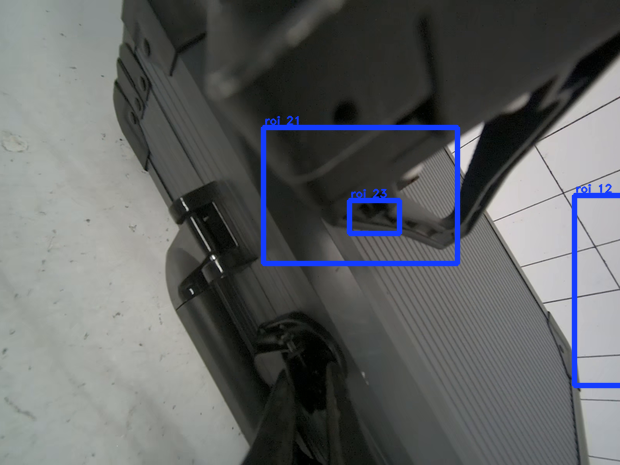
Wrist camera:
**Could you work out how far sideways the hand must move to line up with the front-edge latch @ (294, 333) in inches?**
left: 0.3

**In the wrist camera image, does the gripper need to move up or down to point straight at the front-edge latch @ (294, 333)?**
up

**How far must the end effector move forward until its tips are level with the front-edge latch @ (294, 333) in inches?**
0.3

